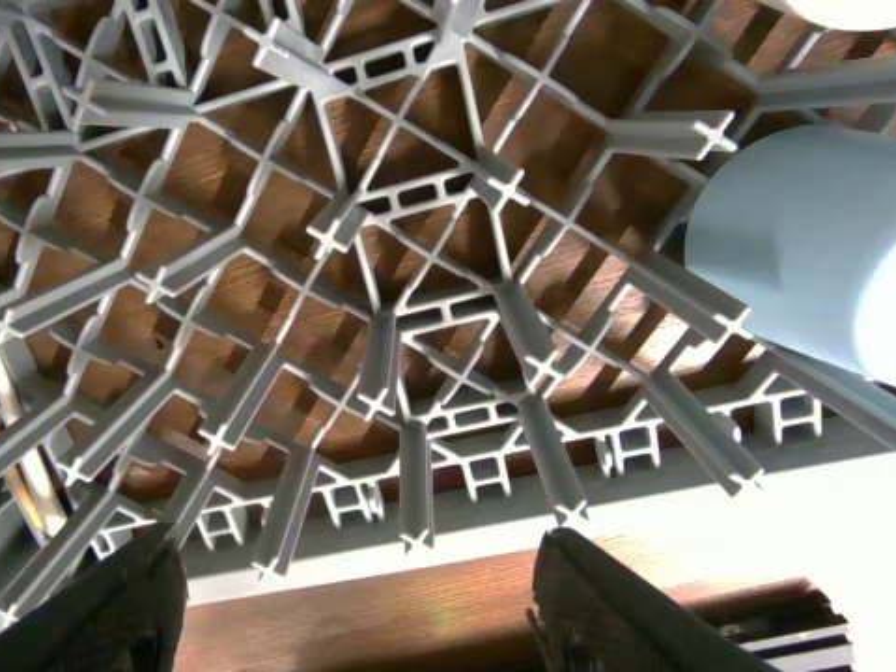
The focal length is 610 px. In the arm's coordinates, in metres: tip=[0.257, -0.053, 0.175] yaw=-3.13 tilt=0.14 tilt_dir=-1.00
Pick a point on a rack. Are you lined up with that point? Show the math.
Rack: at (385, 336)
Going straight down, the gripper lands at: (392, 297)
Gap right in the image ≈ -0.002 m
Gap up in the image ≈ -0.010 m
Image right, in the arm's axes = (cos(yaw), sin(yaw)) = (cos(-3.13), sin(-3.13)) = (-1.000, -0.012)
Image up, in the arm's axes = (-sin(yaw), cos(yaw)) = (0.012, -1.000)
Move = gap right × image right + gap up × image up = -0.002 × (-1.000, -0.012) + (-0.010) × (0.012, -1.000) = (0.002, 0.010) m
New position = tip + move = (0.257, -0.053) + (0.002, 0.010) = (0.259, -0.043) m
Length of the move = √(0.002² + 0.010²) = 0.010 m
Lined up (within 0.02 m)? 0.010 < 0.02, so yes
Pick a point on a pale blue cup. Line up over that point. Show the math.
Pale blue cup: at (833, 245)
Going straight down, the gripper lands at: (392, 297)
Gap right in the image ≈ 0.118 m
Gap up in the image ≈ 0.036 m
Image right, in the arm's axes = (cos(yaw), sin(yaw)) = (cos(-3.13), sin(-3.13)) = (-1.000, -0.012)
Image up, in the arm's axes = (-sin(yaw), cos(yaw)) = (0.012, -1.000)
Move = gap right × image right + gap up × image up = 0.118 × (-1.000, -0.012) + 0.036 × (0.012, -1.000) = (-0.118, -0.037) m
New position = tip + move = (0.257, -0.053) + (-0.118, -0.037) = (0.139, -0.090) m
Length of the move = √((-0.118)² + (-0.037)²) = 0.124 m
Lined up to begin with (within 0.02 m)? 0.124 ≥ 0.02, so no
